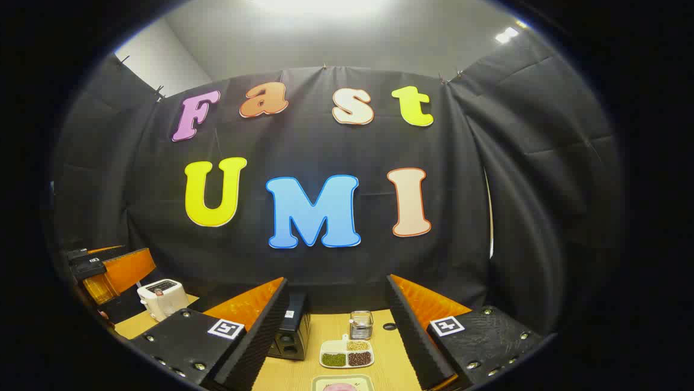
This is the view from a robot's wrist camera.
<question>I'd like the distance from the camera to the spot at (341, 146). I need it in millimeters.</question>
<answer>769 mm</answer>
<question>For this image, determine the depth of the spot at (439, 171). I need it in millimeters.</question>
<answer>806 mm</answer>
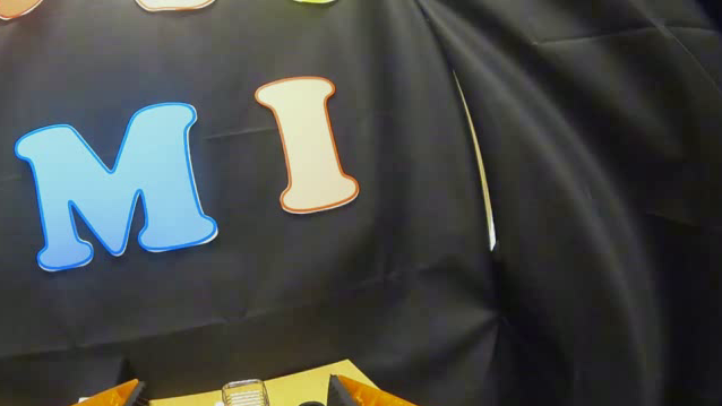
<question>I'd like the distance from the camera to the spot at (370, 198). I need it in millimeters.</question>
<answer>790 mm</answer>
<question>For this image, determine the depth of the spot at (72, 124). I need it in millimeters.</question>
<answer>489 mm</answer>
